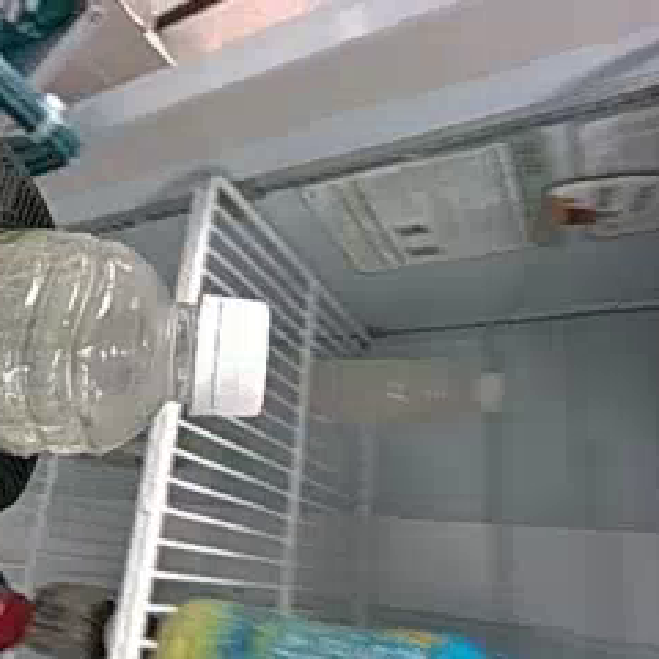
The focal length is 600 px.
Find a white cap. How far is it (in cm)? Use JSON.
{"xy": [232, 319], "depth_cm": 14.9}
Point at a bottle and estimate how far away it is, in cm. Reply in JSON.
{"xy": [9, 339], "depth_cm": 13.0}
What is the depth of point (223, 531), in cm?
38.7
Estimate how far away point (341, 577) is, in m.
0.542
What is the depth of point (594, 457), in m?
0.530
